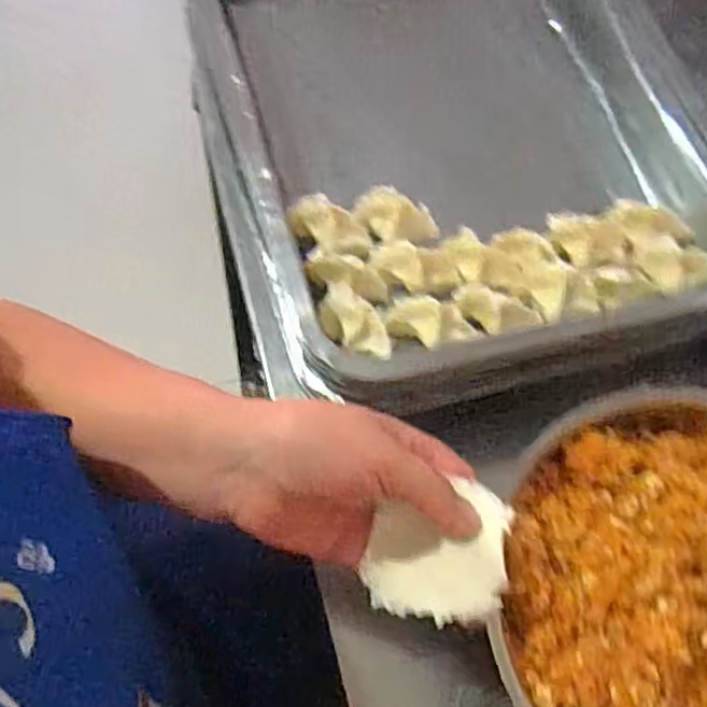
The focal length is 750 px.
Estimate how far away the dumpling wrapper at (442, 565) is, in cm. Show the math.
Edges: (357, 570), (506, 570)
Real span ≈ 7.4 cm
Apparent span = 506 - 357 = 149 px
Distance from the camera = focal length · real span / apparent span = 750 · 7.4 / 149 = 37.2 cm
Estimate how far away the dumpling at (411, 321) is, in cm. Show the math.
Edges: (386, 321), (442, 321)
Real span ≈ 3.2 cm
Apparent span = 442 - 386 = 56 px
Distance from the camera = focal length · real span / apparent span = 750 · 3.2 / 56 = 42.9 cm
